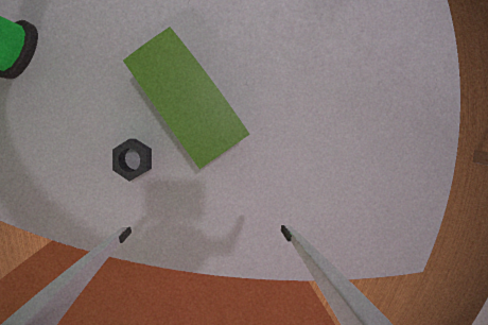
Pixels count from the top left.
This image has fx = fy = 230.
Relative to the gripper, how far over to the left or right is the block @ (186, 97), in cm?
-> Left 1.9 centimetres
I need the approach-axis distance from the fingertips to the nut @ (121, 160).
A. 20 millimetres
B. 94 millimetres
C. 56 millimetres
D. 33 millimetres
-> B.
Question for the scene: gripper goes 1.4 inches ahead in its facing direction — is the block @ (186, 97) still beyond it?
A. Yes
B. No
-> A.
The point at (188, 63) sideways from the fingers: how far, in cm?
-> Left 1.8 centimetres
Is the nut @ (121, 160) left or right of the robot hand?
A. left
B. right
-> A.
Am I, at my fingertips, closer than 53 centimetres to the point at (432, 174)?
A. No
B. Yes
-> B.
